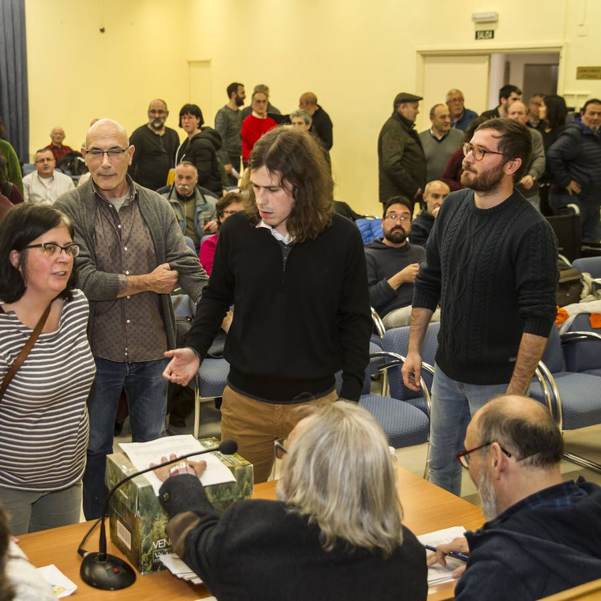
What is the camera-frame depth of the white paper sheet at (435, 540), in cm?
224.1
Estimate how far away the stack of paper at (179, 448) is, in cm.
220.1
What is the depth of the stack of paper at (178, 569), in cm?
206.6
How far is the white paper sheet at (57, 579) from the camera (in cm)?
205.7
